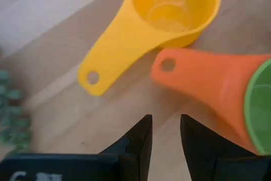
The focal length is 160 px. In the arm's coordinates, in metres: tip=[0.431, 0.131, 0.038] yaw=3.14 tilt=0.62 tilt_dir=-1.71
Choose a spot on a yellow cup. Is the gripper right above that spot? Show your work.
Yellow cup: pixel (164, 20)
Where the gripper would land: (157, 124)
Offset right in the picture ≈ 0.007 m
Offset up in the picture ≈ 0.103 m
Picture right, in the arm's axes = (cos(yaw), sin(yaw)) = (cos(3.14), sin(3.14)) = (-1.000, 0.002)
Picture up, in the arm's axes = (-sin(yaw), cos(yaw)) = (-0.002, -1.000)
Move = offset right · picture right + offset up · picture up = 0.007 · (-1.000, 0.002) + 0.103 · (-0.002, -1.000) = (-0.007, -0.103) m
New position = tip + move = (0.431, 0.131) + (-0.007, -0.103) = (0.424, 0.028) m
Distance to move = √((-0.007)² + (-0.103)²) = 0.103 m
Lined up (within 0.02 m)? 0.103 ≥ 0.02, so no
